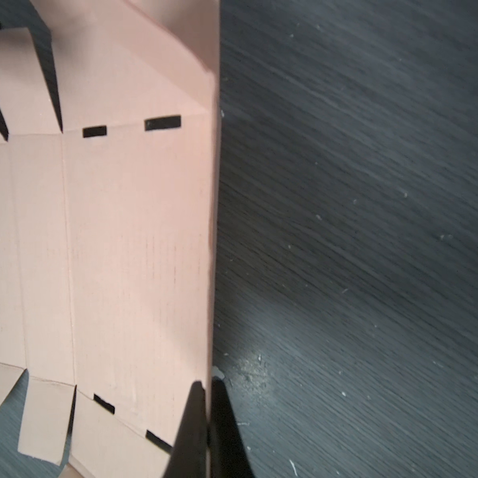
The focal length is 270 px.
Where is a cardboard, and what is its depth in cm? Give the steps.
Position in the image: (51, 234)
Opposite edges: (31, 39), (31, 455)
Span in pixels = 455 - 39 = 416 px
Physical span ≈ 22.3 cm
Distance from the camera = focal length · physical span / span in pixels = 270 · 22.3 / 416 = 14.5 cm
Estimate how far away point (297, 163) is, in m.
0.127
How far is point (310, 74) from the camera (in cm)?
12.1
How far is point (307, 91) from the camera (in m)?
0.122
